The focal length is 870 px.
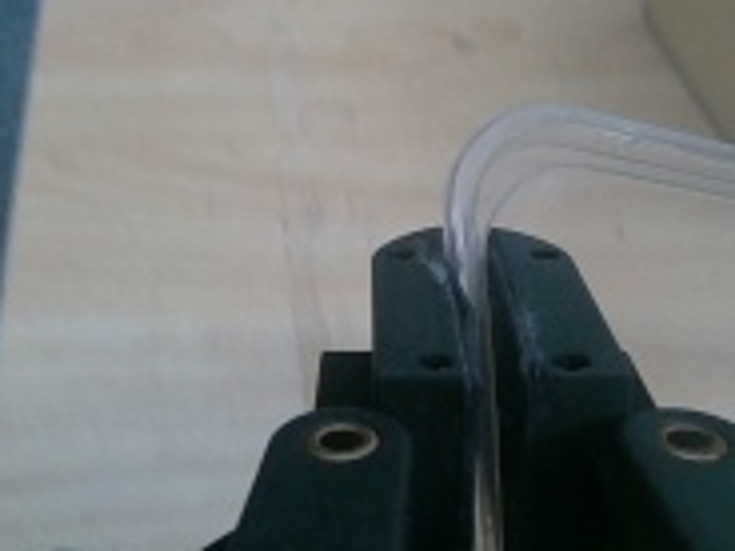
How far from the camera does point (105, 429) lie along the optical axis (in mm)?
212

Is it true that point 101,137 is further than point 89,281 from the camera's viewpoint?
Yes

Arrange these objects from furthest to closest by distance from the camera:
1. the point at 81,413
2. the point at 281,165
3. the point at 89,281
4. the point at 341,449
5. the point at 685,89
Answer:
the point at 685,89
the point at 281,165
the point at 89,281
the point at 81,413
the point at 341,449

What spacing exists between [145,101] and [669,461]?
235mm

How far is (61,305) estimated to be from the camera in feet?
0.757

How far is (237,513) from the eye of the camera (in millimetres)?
202

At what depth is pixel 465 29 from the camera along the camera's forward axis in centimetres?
30.0

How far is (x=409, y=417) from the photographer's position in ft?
0.267

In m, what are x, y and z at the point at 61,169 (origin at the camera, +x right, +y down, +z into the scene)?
(-0.090, -0.031, 0.256)

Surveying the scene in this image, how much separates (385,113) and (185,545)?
145 mm

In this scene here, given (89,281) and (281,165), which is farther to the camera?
(281,165)

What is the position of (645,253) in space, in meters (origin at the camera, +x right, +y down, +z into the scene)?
(0.080, -0.006, 0.250)

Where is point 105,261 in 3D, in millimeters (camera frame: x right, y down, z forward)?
(-72, -4, 239)

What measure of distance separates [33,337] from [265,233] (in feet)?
0.221

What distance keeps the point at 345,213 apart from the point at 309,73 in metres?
0.058

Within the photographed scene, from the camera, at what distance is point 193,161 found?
0.854 feet

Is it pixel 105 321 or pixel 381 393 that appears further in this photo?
pixel 105 321

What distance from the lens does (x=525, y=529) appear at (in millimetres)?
80

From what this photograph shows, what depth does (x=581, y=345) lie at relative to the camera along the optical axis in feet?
0.271

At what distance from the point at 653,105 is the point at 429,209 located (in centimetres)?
9.0

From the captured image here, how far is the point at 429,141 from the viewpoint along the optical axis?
0.885 feet

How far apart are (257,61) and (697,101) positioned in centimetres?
14.6

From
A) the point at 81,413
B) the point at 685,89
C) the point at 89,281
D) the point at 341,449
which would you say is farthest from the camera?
the point at 685,89
